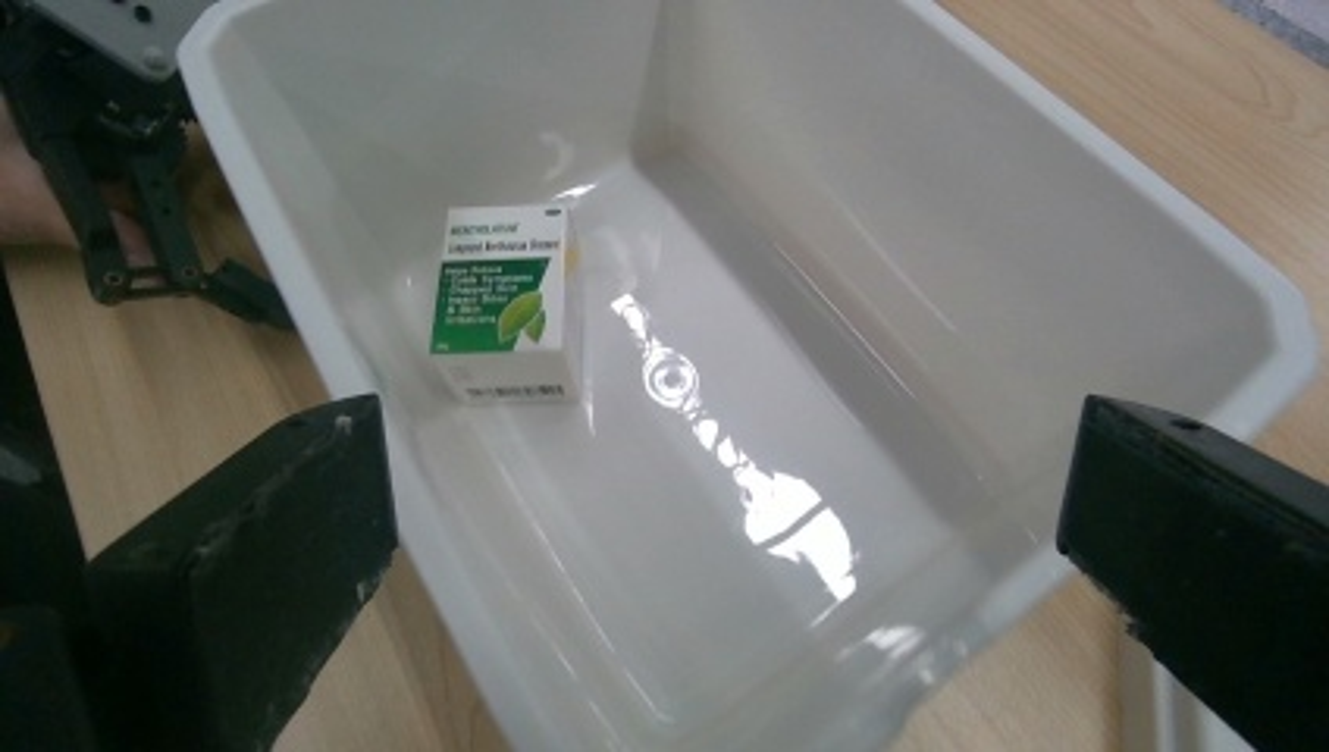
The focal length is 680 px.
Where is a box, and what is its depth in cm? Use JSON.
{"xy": [506, 346], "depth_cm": 23.4}
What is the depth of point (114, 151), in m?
0.24
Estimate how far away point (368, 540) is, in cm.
7.8
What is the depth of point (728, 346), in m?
0.28
